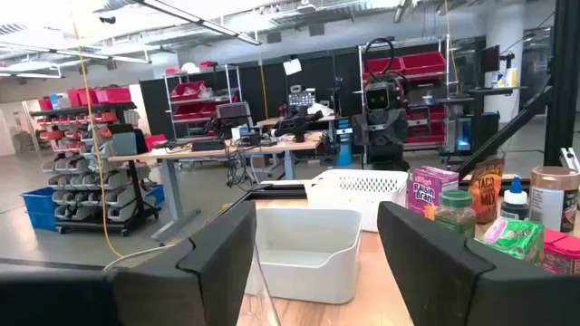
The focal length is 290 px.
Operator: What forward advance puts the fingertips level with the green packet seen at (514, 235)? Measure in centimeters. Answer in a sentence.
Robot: The forward offset of the green packet seen at (514, 235) from the gripper's fingertips along the gripper's axis is 13.9 cm.
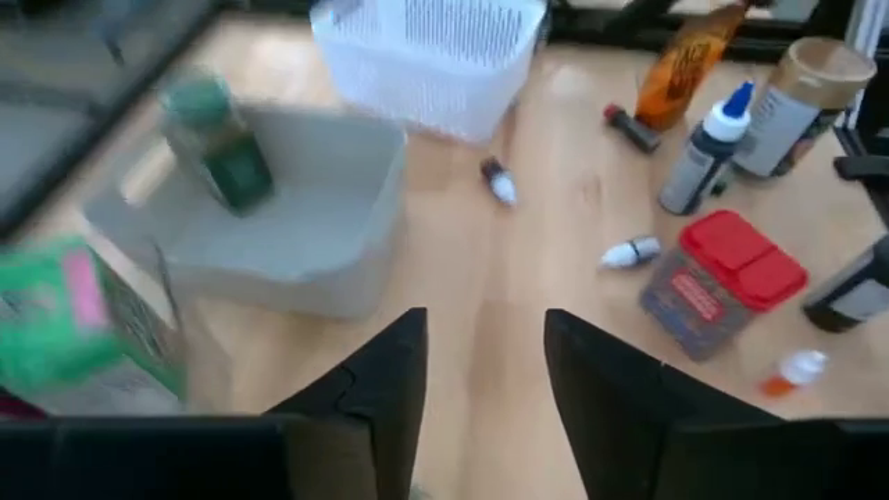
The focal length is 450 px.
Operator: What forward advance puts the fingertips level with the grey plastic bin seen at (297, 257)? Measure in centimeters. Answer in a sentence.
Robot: The forward offset of the grey plastic bin seen at (297, 257) from the gripper's fingertips along the gripper's axis is 23.9 cm.
